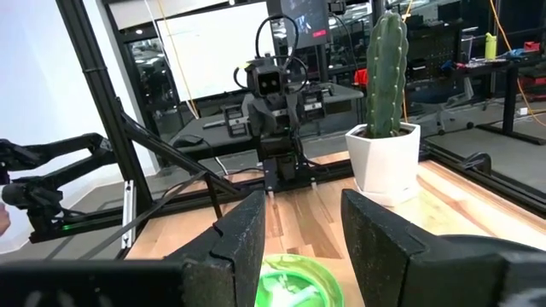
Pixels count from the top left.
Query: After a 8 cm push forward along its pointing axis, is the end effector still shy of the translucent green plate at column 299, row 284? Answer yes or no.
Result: Yes
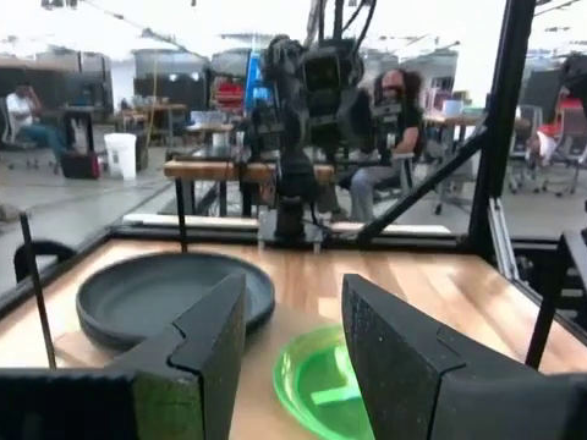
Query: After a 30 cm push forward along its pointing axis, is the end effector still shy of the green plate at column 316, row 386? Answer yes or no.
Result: No
